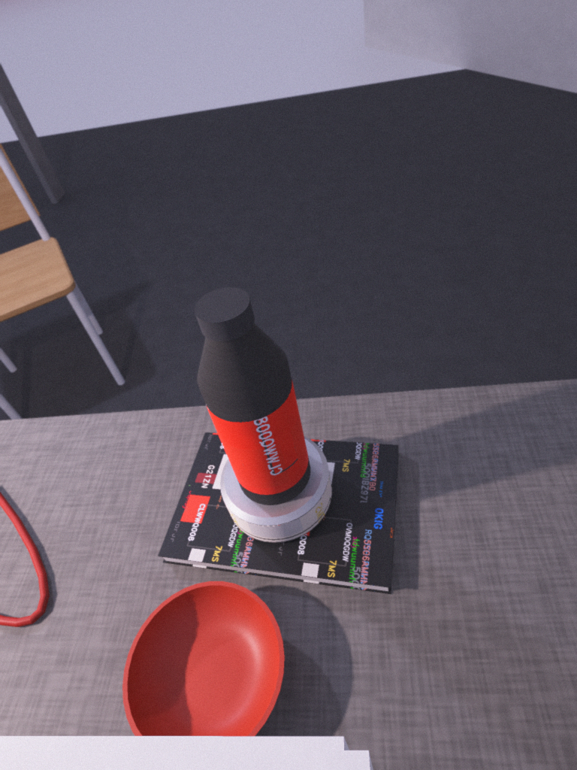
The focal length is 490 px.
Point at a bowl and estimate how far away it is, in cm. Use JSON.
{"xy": [204, 665], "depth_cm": 32.8}
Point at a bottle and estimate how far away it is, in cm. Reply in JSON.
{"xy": [251, 399], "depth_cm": 27.4}
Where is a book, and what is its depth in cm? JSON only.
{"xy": [312, 556], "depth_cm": 36.0}
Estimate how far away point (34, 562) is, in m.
0.399
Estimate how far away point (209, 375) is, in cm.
27.5
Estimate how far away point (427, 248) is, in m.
2.206
